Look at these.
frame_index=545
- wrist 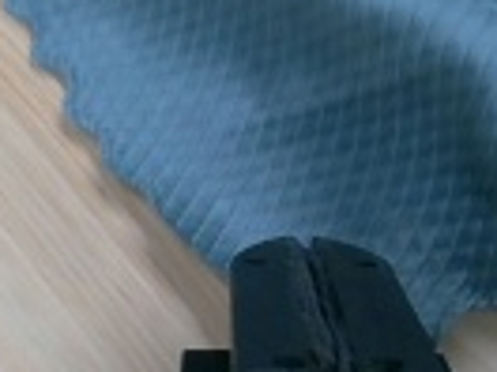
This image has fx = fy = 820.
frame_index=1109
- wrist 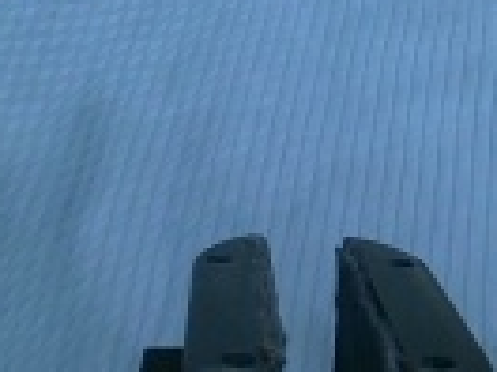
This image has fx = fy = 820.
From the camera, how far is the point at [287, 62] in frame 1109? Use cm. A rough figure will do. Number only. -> 17
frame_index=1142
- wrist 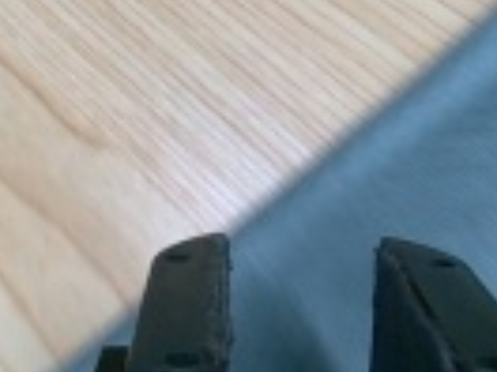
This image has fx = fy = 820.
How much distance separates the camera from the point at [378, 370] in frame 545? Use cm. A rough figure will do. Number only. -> 7
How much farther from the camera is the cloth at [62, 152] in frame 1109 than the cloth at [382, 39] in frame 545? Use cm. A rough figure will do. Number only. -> 3
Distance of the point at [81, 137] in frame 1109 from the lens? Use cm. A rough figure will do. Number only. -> 15
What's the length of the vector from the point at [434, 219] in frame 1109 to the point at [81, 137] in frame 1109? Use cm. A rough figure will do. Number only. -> 7
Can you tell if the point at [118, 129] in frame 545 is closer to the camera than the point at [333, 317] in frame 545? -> No.
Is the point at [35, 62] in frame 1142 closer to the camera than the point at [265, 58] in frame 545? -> No.
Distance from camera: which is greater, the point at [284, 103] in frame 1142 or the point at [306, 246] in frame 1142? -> point at [284, 103] in frame 1142
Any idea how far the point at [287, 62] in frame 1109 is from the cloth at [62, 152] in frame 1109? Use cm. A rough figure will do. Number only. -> 5
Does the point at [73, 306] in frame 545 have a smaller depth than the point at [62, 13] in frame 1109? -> Yes.
